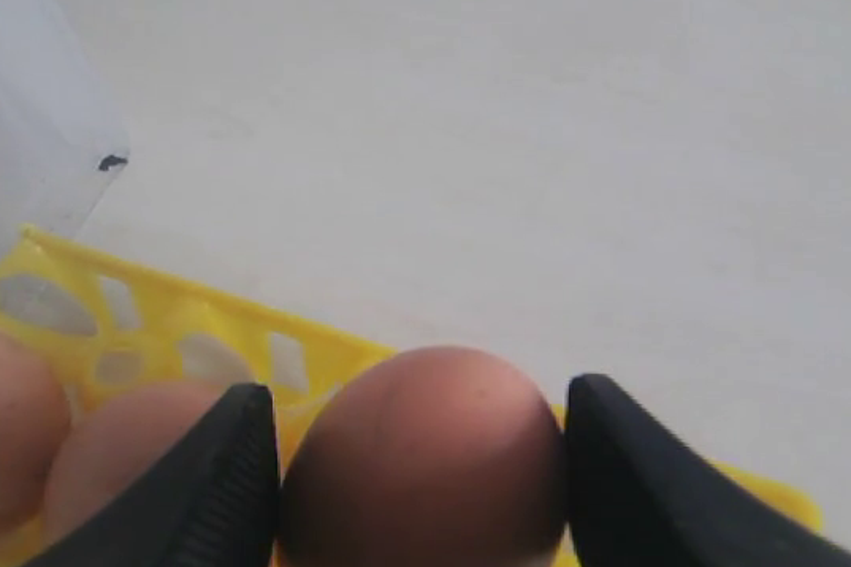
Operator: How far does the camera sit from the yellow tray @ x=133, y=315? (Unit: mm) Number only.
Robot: 193
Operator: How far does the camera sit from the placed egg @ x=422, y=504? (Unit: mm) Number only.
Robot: 96
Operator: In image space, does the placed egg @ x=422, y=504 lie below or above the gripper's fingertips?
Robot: below
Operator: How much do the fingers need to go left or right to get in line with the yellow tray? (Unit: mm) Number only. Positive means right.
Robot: -68
